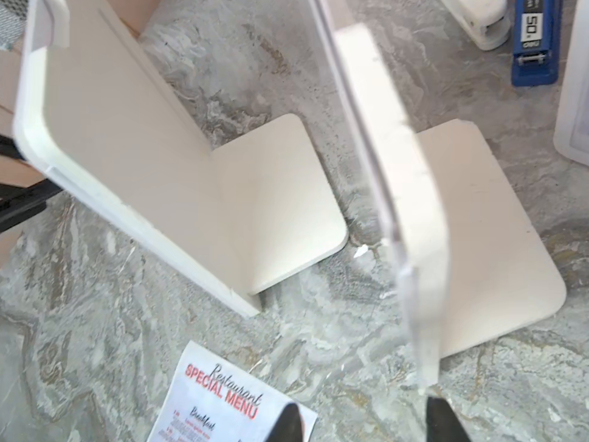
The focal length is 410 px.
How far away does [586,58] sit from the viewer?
0.631 feet

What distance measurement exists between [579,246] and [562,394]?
0.08 meters

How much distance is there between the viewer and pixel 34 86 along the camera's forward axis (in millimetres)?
193

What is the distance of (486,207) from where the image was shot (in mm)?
270

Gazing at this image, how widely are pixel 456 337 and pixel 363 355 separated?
0.07m

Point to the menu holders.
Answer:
(482, 225)

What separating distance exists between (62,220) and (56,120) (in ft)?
1.43

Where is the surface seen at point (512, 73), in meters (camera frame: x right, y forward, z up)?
(0.167, 0.281, 0.105)

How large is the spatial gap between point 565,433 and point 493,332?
0.06 m

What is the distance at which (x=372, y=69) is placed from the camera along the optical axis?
3.54 inches

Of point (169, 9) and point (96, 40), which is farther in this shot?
point (169, 9)

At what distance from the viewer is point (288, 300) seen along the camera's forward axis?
1.135 ft

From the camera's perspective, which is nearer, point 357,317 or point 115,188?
point 115,188

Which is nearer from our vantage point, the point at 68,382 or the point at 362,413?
the point at 362,413

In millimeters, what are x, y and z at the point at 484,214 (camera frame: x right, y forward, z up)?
(135, 270, 4)

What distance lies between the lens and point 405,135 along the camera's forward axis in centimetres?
8.0

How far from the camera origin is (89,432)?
0.42 m

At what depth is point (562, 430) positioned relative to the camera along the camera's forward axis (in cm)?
21.0
